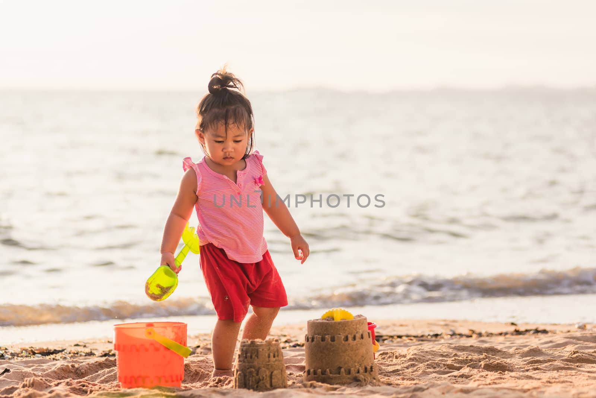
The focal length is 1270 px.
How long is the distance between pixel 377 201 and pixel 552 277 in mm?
9489

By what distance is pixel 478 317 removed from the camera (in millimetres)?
10570

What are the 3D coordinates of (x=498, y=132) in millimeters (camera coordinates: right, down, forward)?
(6784, -2240, 43031)

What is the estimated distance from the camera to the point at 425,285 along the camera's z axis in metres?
12.8

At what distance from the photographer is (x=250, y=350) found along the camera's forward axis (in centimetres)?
522

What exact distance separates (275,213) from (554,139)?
35149 mm

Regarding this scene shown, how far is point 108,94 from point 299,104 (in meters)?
9.85

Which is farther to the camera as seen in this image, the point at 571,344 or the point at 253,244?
the point at 571,344

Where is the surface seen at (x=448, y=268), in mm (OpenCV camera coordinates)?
(1691, 782, 14289)

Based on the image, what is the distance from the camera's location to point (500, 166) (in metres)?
30.8

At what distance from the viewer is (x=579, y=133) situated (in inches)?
1721

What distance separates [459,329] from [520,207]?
1309 centimetres

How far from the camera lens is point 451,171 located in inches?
1156

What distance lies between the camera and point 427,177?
2736 centimetres

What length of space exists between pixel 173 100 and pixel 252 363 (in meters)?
46.3

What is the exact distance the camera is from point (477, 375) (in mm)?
5934

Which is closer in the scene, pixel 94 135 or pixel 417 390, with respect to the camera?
pixel 417 390

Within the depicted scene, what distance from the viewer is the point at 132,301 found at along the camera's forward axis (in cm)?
1131

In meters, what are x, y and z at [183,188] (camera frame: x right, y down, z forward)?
(-0.56, -0.05, 6.23)

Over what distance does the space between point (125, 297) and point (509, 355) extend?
17.0 feet

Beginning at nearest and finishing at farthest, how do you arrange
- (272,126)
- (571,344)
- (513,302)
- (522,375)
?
(522,375) → (571,344) → (513,302) → (272,126)

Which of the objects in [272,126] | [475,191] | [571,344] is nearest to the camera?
[571,344]

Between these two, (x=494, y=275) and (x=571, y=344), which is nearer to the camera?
(x=571, y=344)
